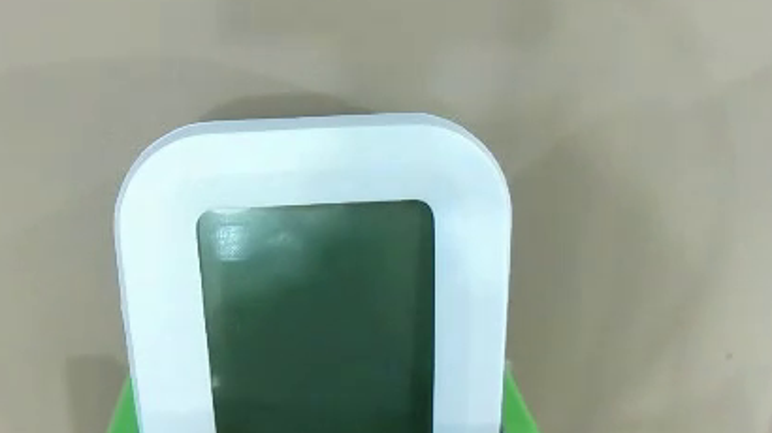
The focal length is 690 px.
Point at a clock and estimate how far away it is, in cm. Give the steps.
Position in the image: (315, 354)
Edges: (130, 369), (501, 363)
Size in pixels = √((501 - 130)² + (369 - 363)²) = 371 px
True size ≈ 6.5 cm
Distance = focal length · true size / size in pixels = 690 · 6.5 / 371 = 12.1 cm
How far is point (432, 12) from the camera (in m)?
0.158
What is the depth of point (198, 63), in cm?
15.7
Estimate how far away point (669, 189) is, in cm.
16.8
